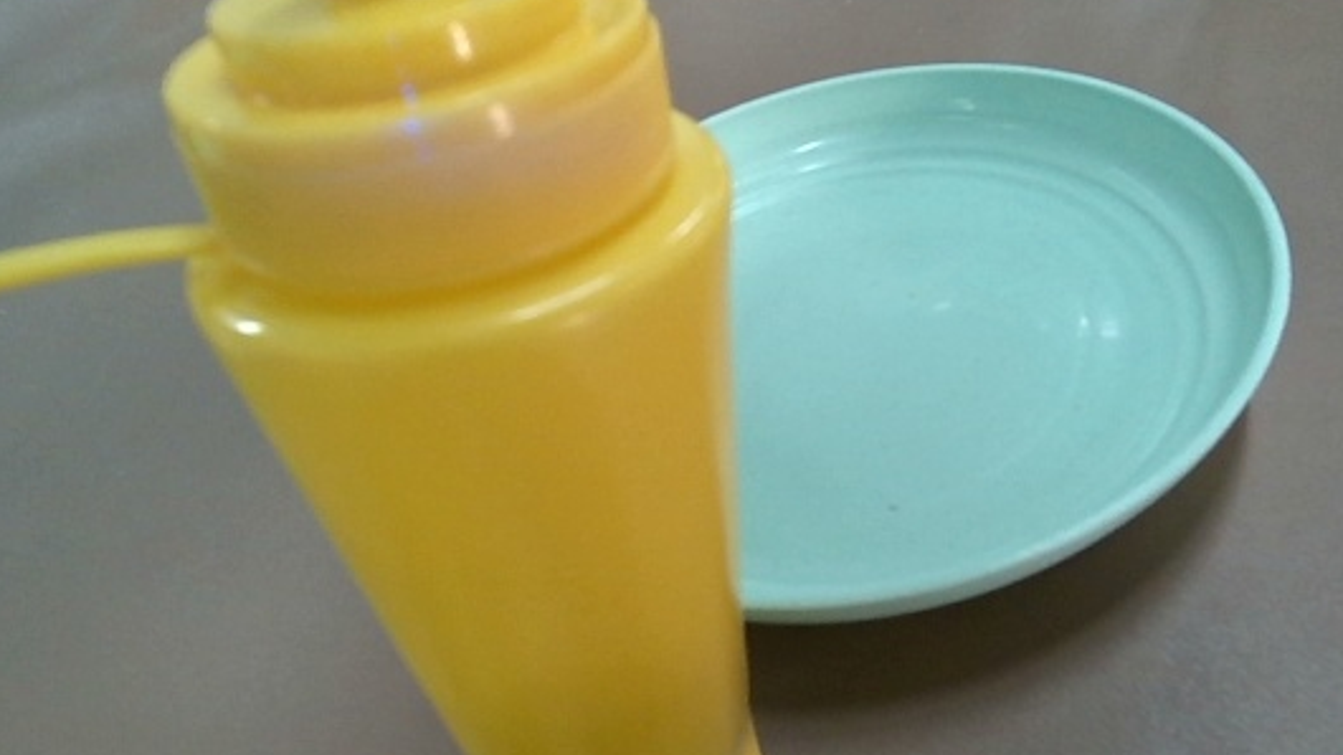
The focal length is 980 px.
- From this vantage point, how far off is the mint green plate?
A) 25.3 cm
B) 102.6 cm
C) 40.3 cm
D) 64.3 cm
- A)
